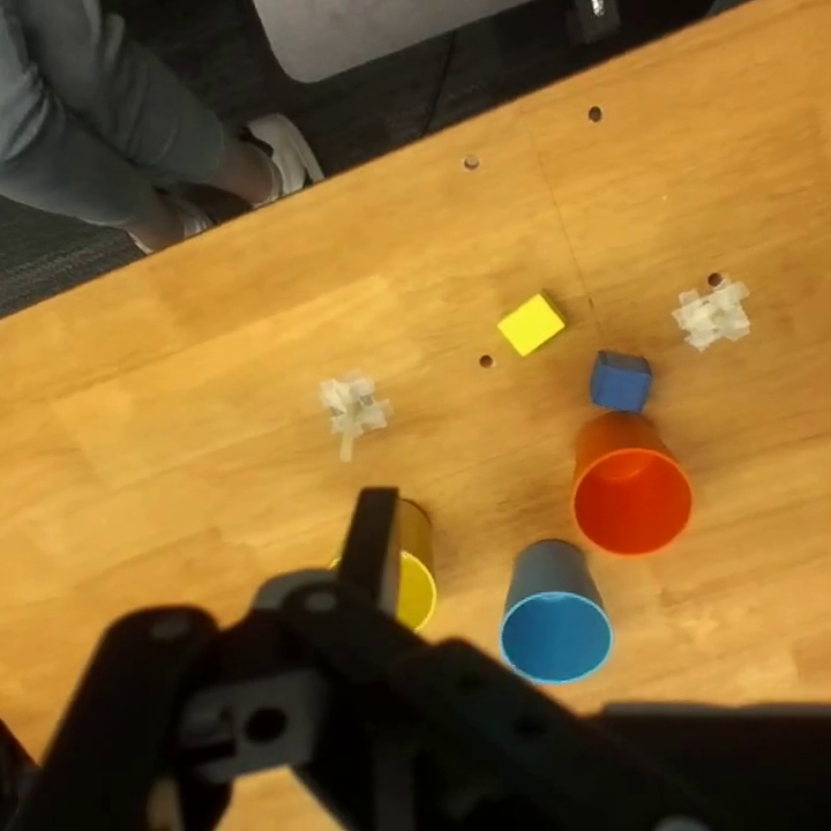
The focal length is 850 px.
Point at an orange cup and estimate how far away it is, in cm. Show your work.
Position in the image: (633, 488)
Endpoints: (627, 555), (639, 416)
Span in pixels = sqrt((639 - 627)**2 + (555 - 416)**2) = 140 px
Actual span ~ 9.5 cm
Depth = focal length * actual span / span in pixels = 850 * 9.5 / 140 = 57.7 cm
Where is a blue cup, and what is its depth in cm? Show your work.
Position in the image: (556, 636)
Endpoints: (556, 540), (556, 683)
Span in pixels = 683 - 540 = 143 px
Actual span ~ 10.1 cm
Depth = focal length * actual span / span in pixels = 850 * 10.1 / 143 = 60.0 cm
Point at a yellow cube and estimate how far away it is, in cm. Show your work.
Position in the image: (536, 321)
Endpoints: (509, 341), (555, 307)
Span in pixels = sqrt((555 - 509)**2 + (341 - 307)**2) = 57 px
Actual span ~ 3.6 cm
Depth = focal length * actual span / span in pixels = 850 * 3.6 / 57 = 53.7 cm
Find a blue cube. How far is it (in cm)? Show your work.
Position in the image: (623, 371)
Endpoints: (591, 377), (650, 387)
Span in pixels = sqrt((650 - 591)**2 + (387 - 377)**2) = 60 px
Actual span ~ 3.9 cm
Depth = focal length * actual span / span in pixels = 850 * 3.9 / 60 = 55.2 cm
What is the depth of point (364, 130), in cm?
131.1
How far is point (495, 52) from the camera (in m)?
1.25
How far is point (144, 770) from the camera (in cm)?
8.4
